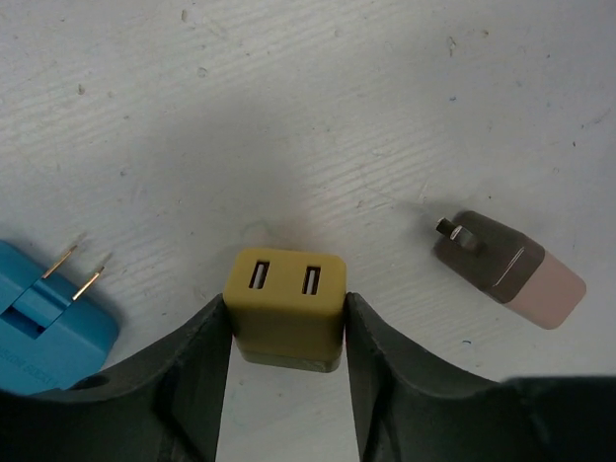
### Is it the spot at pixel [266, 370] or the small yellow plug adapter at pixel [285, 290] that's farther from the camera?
The spot at pixel [266, 370].

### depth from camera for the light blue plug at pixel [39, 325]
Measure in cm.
14.4 centimeters.

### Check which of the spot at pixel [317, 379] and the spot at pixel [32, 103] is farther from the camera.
The spot at pixel [317, 379].

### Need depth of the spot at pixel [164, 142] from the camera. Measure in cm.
14.3 centimeters.

